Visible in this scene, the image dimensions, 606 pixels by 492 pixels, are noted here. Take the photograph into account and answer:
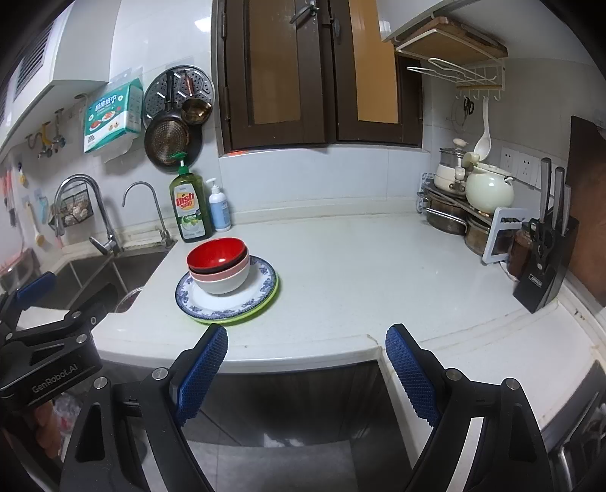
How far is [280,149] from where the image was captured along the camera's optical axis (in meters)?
0.68

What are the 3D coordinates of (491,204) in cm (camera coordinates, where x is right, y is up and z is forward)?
(46.7, 14.2, 44.2)

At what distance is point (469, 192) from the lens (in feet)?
1.64

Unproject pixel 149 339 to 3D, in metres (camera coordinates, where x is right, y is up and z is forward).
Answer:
(-0.292, -0.147, 0.345)

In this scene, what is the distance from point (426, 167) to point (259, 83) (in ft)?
2.15

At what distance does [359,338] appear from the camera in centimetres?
34.7

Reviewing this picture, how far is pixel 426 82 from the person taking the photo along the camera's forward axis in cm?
58.4

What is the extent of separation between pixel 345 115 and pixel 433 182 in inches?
15.12

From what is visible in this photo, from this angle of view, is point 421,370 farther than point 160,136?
No

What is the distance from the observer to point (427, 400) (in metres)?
0.06

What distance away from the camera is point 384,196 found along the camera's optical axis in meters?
0.78

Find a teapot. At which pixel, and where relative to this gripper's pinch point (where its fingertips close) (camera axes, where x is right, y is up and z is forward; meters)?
(488, 192), offset (0.454, 0.206, 0.307)

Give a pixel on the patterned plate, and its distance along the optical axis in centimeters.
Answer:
[261,282], 45.5 centimeters

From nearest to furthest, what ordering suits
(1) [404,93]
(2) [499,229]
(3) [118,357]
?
(3) [118,357]
(2) [499,229]
(1) [404,93]

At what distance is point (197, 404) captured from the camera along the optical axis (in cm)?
7.2

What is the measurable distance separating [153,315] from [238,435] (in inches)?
20.15

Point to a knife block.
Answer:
[548, 270]

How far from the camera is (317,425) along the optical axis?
1.784 feet

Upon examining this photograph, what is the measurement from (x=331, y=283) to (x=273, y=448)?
817 millimetres

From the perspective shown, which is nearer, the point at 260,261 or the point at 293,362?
the point at 293,362

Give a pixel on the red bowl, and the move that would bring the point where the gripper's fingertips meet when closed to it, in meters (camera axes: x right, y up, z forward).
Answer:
(216, 252), offset (-0.190, 0.054, 0.333)
